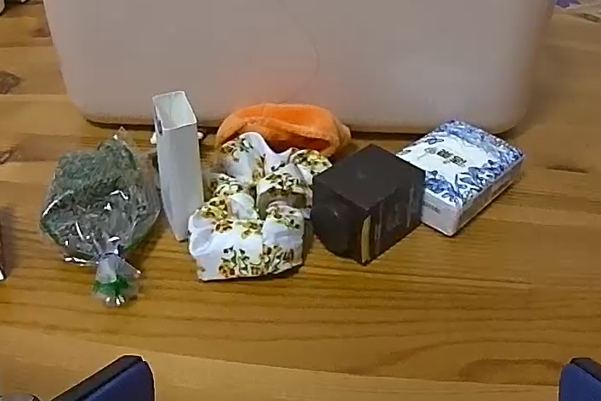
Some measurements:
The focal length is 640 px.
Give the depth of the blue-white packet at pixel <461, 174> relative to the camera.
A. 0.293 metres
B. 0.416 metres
A. 0.293 metres
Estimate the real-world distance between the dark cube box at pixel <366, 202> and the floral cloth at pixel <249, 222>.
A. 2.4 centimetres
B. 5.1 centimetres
B. 5.1 centimetres
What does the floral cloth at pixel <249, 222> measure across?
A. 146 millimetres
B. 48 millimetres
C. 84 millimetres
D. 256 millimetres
B. 48 millimetres
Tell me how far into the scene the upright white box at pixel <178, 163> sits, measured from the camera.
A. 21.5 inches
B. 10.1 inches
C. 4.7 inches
B. 10.1 inches
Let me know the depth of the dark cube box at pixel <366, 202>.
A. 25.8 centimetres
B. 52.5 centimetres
A. 25.8 centimetres
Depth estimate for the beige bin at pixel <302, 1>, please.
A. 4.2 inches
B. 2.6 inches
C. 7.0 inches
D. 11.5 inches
D. 11.5 inches
